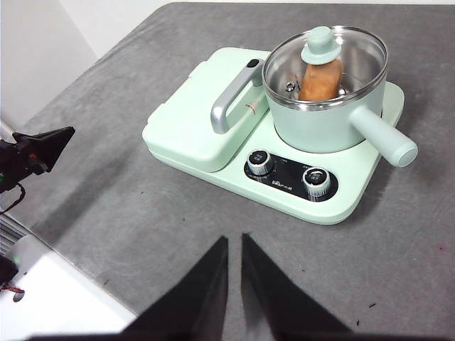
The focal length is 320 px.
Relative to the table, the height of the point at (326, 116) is 5.0 inches.
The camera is 16.0 inches above the table.
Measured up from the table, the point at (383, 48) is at 5.9 inches.
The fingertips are 11.6 inches off the table.
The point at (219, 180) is 1.9 inches above the table.
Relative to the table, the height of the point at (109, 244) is 0.0 inches.
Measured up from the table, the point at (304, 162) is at 2.1 inches.
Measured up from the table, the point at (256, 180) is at 2.2 inches.
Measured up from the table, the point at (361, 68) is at 4.7 inches.
